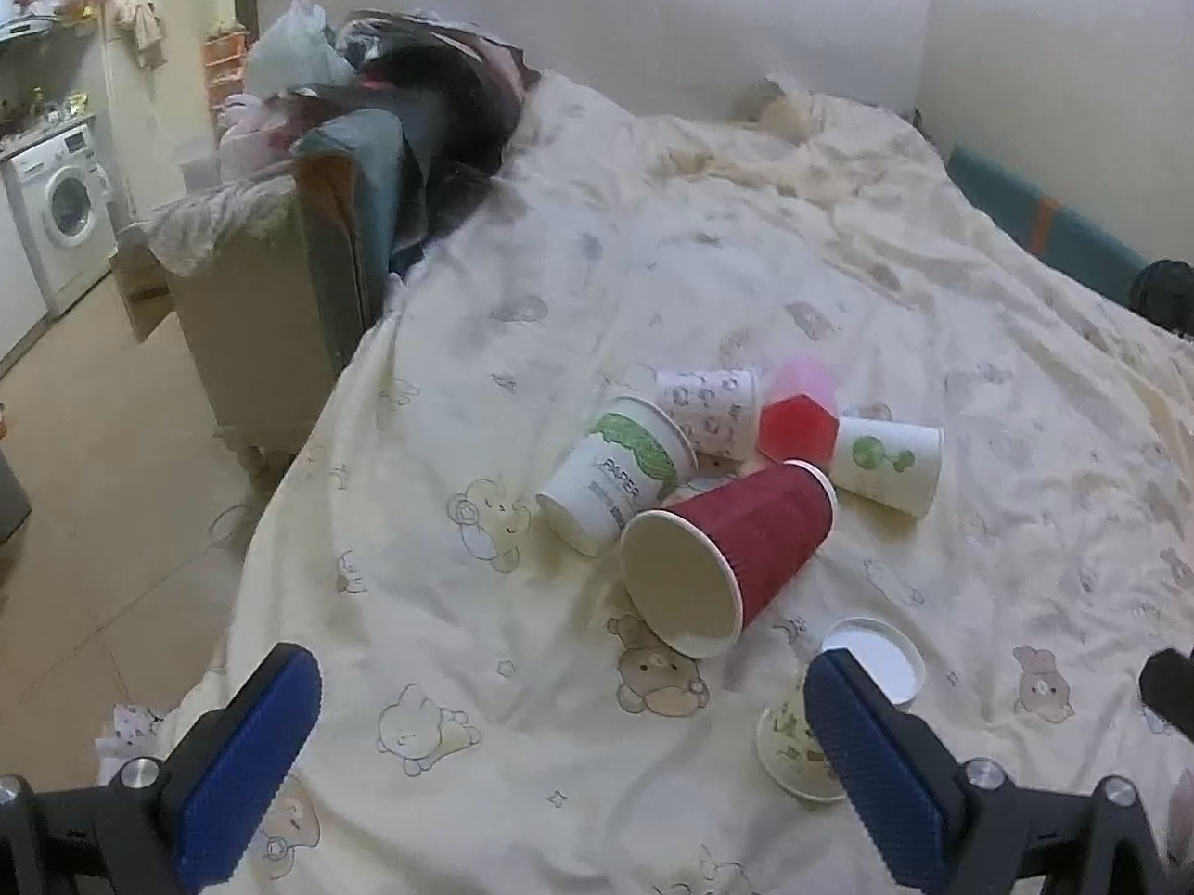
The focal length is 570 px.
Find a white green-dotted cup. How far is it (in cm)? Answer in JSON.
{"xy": [631, 459], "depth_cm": 33.1}
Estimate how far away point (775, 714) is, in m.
0.265
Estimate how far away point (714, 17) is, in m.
1.172
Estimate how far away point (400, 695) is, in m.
0.250
